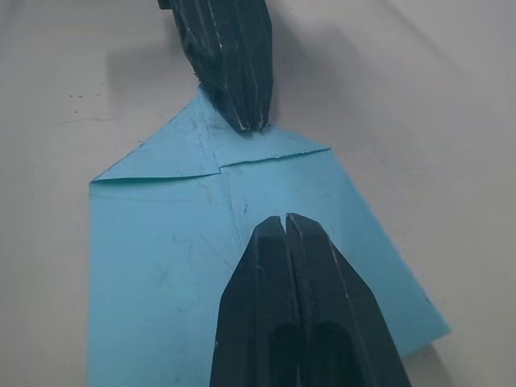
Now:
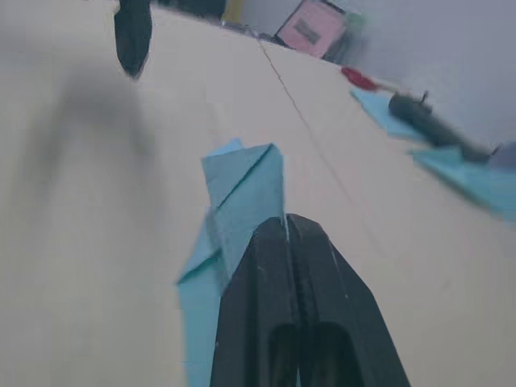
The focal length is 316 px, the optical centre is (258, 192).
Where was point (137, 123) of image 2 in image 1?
out of view
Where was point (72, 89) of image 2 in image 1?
out of view
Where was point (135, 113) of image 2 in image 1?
out of view
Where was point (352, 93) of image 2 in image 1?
out of view
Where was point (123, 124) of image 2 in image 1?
out of view
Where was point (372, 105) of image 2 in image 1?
out of view
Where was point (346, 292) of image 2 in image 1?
on the gripper
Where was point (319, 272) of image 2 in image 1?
on the gripper
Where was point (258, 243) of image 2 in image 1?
on the gripper
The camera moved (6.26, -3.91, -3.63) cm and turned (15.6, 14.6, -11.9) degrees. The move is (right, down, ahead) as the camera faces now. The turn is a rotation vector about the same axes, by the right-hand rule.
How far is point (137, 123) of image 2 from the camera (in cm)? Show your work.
Match in image 1: out of view, so can't triangulate
Estimated depth ≈ 28.2 cm
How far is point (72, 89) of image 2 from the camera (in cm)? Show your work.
Match in image 1: out of view, so can't triangulate
Estimated depth ≈ 28.5 cm
